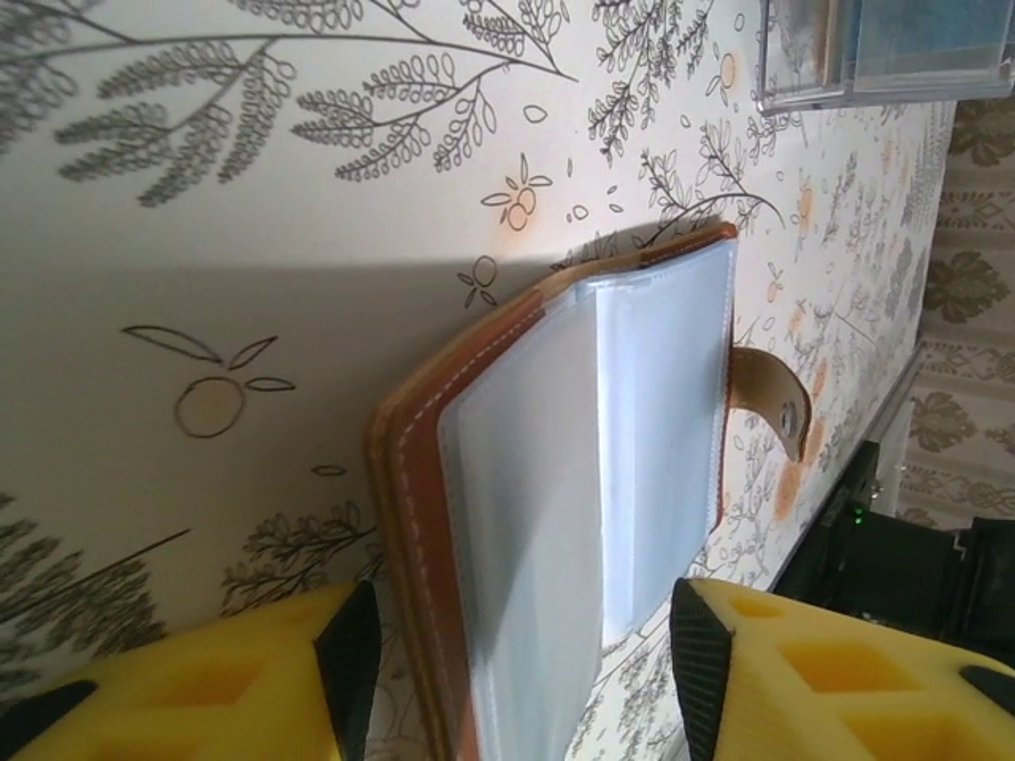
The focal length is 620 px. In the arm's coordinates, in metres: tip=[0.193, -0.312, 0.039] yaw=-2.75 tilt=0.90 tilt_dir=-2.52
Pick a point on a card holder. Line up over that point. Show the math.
Card holder: pixel (544, 460)
Where the gripper would land: (482, 587)
Gap right in the picture ≈ 0.020 m
Gap up in the picture ≈ 0.014 m
Picture right, in the arm's axes = (cos(yaw), sin(yaw)) = (cos(-2.75), sin(-2.75)) = (-0.924, -0.382)
Picture up, in the arm's axes = (-sin(yaw), cos(yaw)) = (0.382, -0.924)
Move = gap right × picture right + gap up × picture up = 0.020 × (-0.924, -0.382) + 0.014 × (0.382, -0.924) = (-0.013, -0.021) m
Target = tip + move = (0.193, -0.312) + (-0.013, -0.021) = (0.180, -0.333) m
Distance to move = √((-0.013)² + (-0.021)²) = 0.025 m
Lined up already (within 0.02 m)? 0.025 ≥ 0.02, so no
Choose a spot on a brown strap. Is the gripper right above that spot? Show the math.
Brown strap: pixel (766, 389)
Where the gripper would land: (482, 587)
Gap right in the picture ≈ 0.120 m
Gap up in the picture ≈ 0.006 m
Picture right, in the arm's axes = (cos(yaw), sin(yaw)) = (cos(-2.75), sin(-2.75)) = (-0.924, -0.382)
Picture up, in the arm's axes = (-sin(yaw), cos(yaw)) = (0.382, -0.924)
Move = gap right × picture right + gap up × picture up = 0.120 × (-0.924, -0.382) + 0.006 × (0.382, -0.924) = (-0.109, -0.051) m
Target = tip + move = (0.193, -0.312) + (-0.109, -0.051) = (0.084, -0.363) m
Distance to move = √((-0.109)² + (-0.051)²) = 0.120 m
Lined up (within 0.02 m)? 0.120 ≥ 0.02, so no
